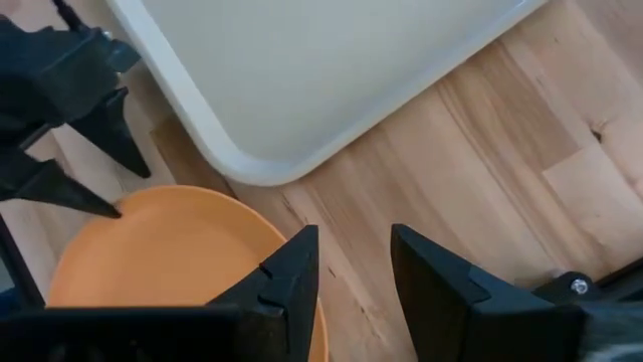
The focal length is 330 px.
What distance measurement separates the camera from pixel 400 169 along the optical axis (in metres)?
0.266

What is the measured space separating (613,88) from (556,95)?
3.9cm

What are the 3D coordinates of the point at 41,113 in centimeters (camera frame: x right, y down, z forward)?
(-16.4, -4.0, 18.6)

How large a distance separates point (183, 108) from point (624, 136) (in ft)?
1.148

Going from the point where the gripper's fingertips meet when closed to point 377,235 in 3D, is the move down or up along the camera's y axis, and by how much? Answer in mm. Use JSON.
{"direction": "down", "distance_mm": 25}

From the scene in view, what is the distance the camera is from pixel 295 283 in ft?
0.216

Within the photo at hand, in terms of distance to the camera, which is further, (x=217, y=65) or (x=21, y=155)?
(x=217, y=65)

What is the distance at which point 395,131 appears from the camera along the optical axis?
26.8cm

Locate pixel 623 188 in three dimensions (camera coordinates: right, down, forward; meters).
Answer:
(0.221, 0.004, 0.240)

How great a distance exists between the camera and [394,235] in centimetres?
10.2

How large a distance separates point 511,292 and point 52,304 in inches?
14.33

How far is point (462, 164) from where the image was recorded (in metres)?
0.259

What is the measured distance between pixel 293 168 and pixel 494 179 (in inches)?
6.21

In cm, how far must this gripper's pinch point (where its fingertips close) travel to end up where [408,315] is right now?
2.9

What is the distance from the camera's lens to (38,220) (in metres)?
0.324

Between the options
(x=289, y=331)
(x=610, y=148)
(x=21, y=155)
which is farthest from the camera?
(x=610, y=148)

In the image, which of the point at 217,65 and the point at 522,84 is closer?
the point at 522,84

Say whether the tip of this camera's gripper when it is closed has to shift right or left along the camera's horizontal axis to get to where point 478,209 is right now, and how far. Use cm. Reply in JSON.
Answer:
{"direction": "right", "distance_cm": 11.0}

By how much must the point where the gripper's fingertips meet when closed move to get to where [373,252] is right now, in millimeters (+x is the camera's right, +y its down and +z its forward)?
(29, 40, 160)

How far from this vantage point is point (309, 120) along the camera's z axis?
0.278 meters

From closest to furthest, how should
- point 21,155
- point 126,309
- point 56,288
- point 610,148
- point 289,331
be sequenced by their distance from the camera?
1. point 126,309
2. point 289,331
3. point 21,155
4. point 610,148
5. point 56,288

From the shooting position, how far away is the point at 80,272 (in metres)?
0.294

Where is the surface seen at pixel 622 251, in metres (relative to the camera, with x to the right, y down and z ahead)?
(0.220, 0.051, 0.239)

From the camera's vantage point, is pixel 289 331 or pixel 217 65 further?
pixel 217 65

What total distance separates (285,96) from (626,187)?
27.3cm

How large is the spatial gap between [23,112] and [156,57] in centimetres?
13.3

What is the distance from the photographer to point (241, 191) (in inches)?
11.36
